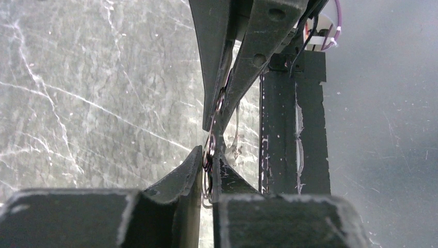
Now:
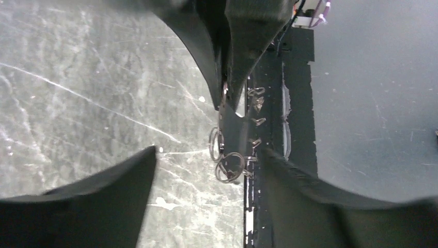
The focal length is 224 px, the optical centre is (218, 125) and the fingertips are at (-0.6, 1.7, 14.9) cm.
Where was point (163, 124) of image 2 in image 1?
[184, 139]
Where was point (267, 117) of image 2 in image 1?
[281, 134]
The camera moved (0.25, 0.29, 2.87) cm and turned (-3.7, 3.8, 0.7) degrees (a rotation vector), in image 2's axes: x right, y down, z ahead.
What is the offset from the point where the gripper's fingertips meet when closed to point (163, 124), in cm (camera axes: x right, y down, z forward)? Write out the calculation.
Same point in image 1: (184, 139)
Lens distortion: small
Corrected for the turn = (184, 139) rotated by (3.7, -3.8, -0.7) degrees = (169, 125)
Parallax in x = 169 - 163 = 6 px, too small to triangulate
Depth ~ 36.3 cm
Right of the camera = (x - centre x) * depth / focal length = (163 - 218) * 36.3 / 224 = -8.9 cm
Down from the camera = (y - centre y) * depth / focal length = (124 - 125) * 36.3 / 224 = -0.2 cm
Offset = (right, down, depth) - fingertips = (-8.9, -0.2, 36.3) - (-0.6, 1.7, 14.9) = (-8.3, -1.9, 21.4) cm
If I closed now, would that point be between the fingertips? no
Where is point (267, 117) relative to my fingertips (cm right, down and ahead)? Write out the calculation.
Same point in image 1: (281, 134)
Lens distortion: small
Corrected for the turn = (281, 134) rotated by (3.7, -3.8, -0.7) degrees = (265, 119)
Parallax in x = 265 - 267 = -2 px, too small to triangulate
Depth ~ 37.6 cm
Right of the camera = (x - centre x) * depth / focal length = (267 - 218) * 37.6 / 224 = 8.2 cm
Down from the camera = (y - centre y) * depth / focal length = (117 - 125) * 37.6 / 224 = -1.3 cm
Offset = (right, down, depth) - fingertips = (8.2, -1.3, 37.6) - (-0.6, 1.7, 14.9) = (8.8, -3.0, 22.7) cm
If I closed now, would that point be between the fingertips? no
